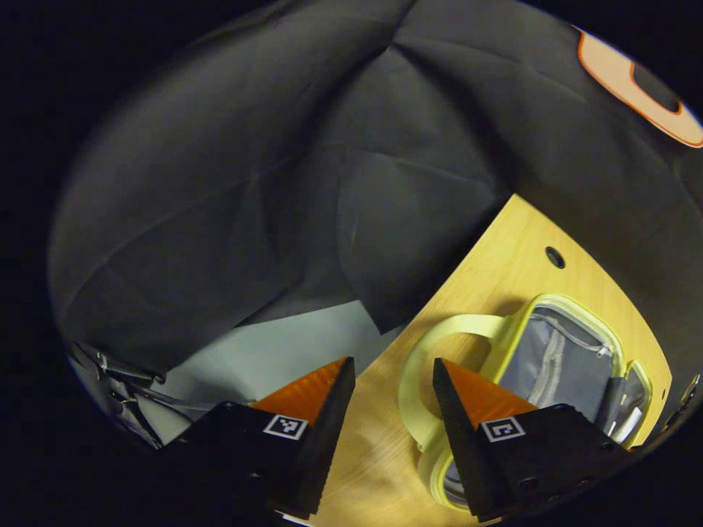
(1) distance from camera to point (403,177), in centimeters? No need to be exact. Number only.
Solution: 56
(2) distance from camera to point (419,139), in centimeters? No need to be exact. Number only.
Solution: 48
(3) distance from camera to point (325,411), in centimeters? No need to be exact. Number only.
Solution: 9
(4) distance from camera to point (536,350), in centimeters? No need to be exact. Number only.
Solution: 23
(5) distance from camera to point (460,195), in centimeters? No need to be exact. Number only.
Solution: 55
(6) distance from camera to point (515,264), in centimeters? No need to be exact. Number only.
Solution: 33
